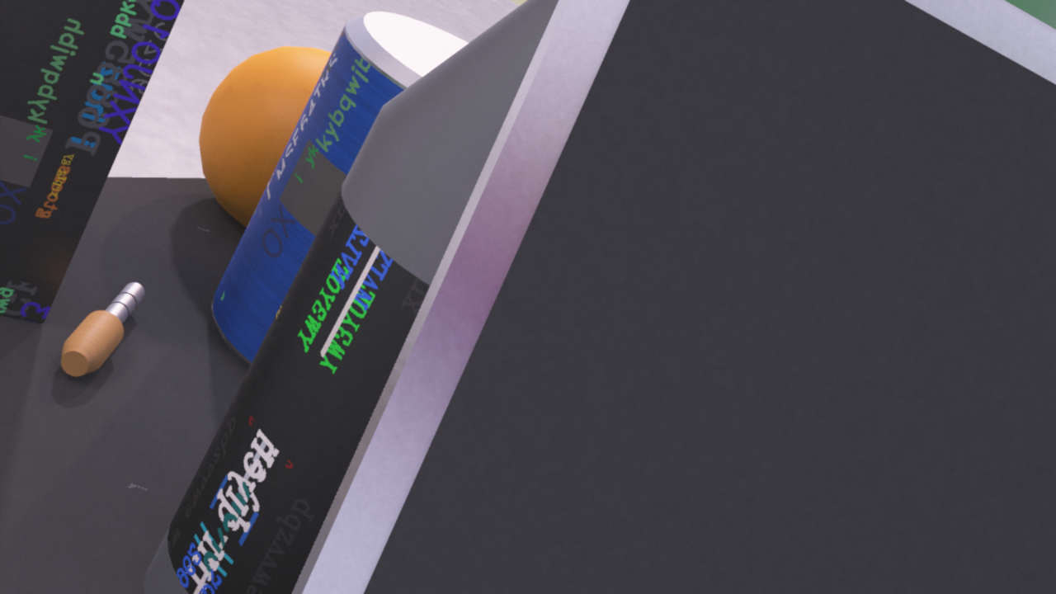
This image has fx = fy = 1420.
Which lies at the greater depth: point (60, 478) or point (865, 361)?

point (60, 478)

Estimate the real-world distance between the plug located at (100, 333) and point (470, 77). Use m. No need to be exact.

0.17

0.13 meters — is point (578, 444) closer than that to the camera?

No

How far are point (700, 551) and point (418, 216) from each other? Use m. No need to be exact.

0.09

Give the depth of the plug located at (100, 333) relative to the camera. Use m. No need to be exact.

0.40

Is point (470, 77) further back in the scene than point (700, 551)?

Yes

